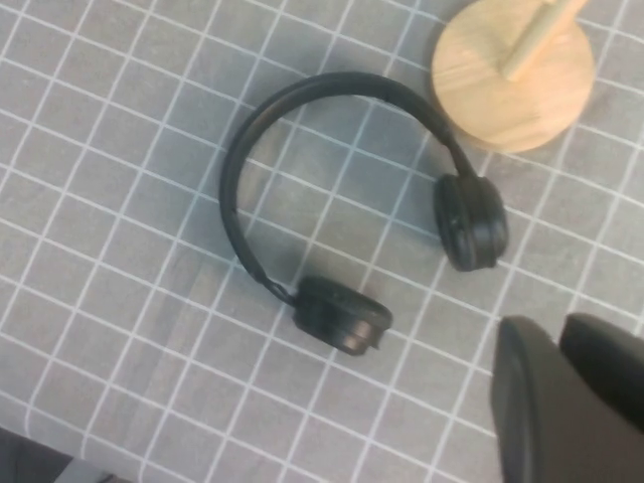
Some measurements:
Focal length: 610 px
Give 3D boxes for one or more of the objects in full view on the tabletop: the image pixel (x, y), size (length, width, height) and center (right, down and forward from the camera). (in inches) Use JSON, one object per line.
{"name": "black headphones", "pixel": [470, 213], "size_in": [7.5, 7.1, 2.2], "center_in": [0.7, -1.2, 17.2]}

